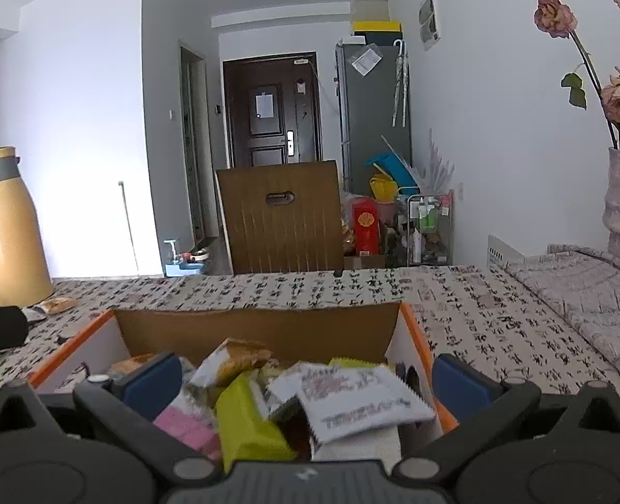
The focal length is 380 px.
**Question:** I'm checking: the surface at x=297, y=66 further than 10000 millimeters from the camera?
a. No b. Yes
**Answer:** a. No

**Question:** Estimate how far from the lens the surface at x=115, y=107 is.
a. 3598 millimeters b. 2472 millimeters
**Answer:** b. 2472 millimeters

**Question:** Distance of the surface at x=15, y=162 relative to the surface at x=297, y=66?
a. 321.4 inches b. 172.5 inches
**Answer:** b. 172.5 inches

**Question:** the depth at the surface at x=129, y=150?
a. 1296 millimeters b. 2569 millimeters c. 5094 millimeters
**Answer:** b. 2569 millimeters

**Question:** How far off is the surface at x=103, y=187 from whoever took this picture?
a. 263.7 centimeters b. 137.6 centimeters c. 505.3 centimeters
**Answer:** a. 263.7 centimeters

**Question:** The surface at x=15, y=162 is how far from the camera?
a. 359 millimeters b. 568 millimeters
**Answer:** b. 568 millimeters

